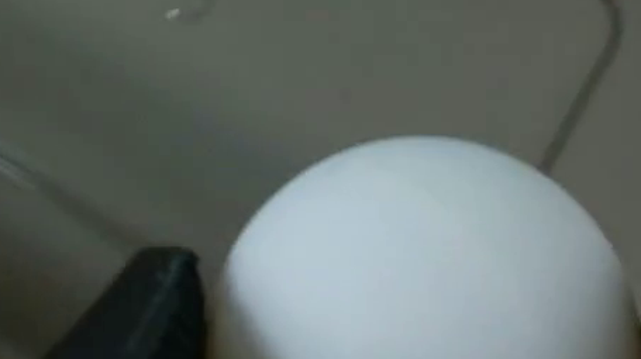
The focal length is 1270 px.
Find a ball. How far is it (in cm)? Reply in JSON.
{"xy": [423, 334], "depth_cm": 10.1}
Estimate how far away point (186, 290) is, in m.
0.108
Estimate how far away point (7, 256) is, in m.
0.265
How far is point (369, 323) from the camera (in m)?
0.102
